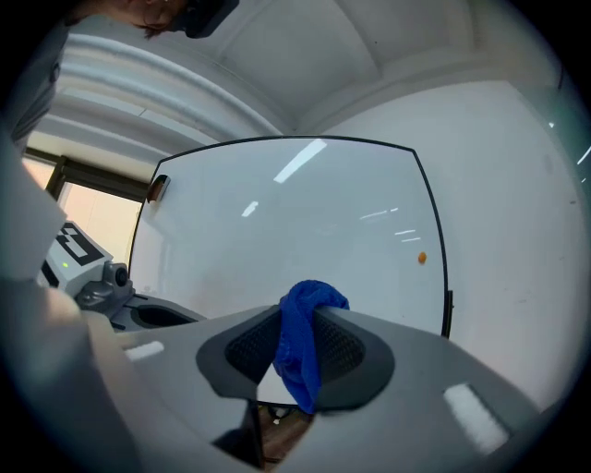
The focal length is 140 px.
How far from the camera would you say the spot at [377, 308] is? 12.8 inches, roughly.
Which sits further from the lens, the spot at [320, 112] or the blue cloth @ [302, 333]? I'd go with the spot at [320, 112].
Estimate the distance from the camera to the spot at [270, 240]. Its depth is about 14.9 inches.
Estimate the camera's range to the spot at [378, 321]. About 2.6 inches.
Depth estimate for the spot at [197, 259], please. 14.6 inches from the camera.
